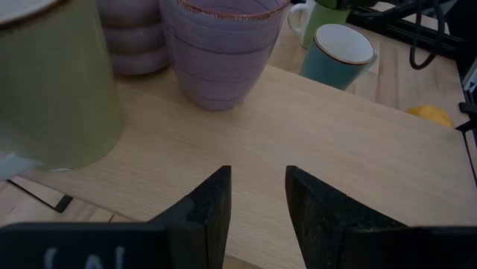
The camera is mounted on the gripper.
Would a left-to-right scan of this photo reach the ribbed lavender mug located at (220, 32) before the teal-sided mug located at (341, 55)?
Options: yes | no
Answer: yes
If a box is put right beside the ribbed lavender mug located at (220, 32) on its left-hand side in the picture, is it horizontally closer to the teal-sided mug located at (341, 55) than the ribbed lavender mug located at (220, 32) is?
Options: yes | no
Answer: no
